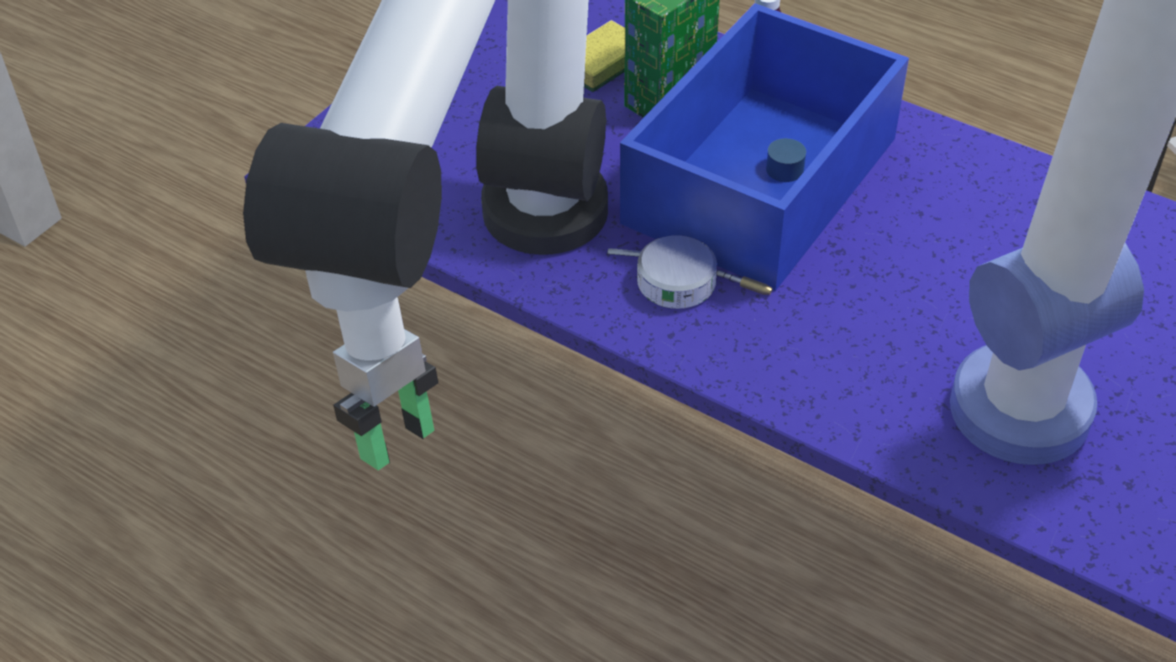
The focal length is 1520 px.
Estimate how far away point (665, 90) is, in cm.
180.4
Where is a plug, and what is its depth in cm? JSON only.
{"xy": [747, 283], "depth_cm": 164.5}
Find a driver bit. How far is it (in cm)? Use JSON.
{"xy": [623, 252], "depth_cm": 168.7}
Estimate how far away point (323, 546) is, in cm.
227.4
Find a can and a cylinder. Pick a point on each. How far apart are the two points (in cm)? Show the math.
Can: at (676, 271), depth ~ 162.3 cm
Cylinder: at (785, 160), depth ~ 174.8 cm
Offset in the image plane ~ 18.8 cm
Depth offset = 174.8 - 162.3 = 12.5 cm
Straight-line distance = sqrt(offset in the image plane**2 + depth offset**2) = sqrt(18.8**2 + 12.5**2) = 22.6 cm
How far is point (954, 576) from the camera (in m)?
2.221
